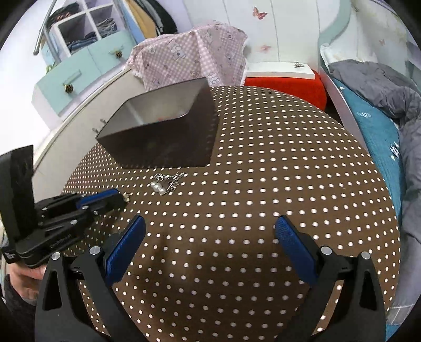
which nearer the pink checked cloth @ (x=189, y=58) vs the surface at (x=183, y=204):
surface at (x=183, y=204)
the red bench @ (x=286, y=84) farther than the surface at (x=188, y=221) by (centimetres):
84.1
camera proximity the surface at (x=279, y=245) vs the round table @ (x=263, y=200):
surface at (x=279, y=245)
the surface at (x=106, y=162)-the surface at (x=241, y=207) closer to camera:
surface at (x=241, y=207)
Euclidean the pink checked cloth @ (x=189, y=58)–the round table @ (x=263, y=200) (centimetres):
86.0
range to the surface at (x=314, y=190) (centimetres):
12.7
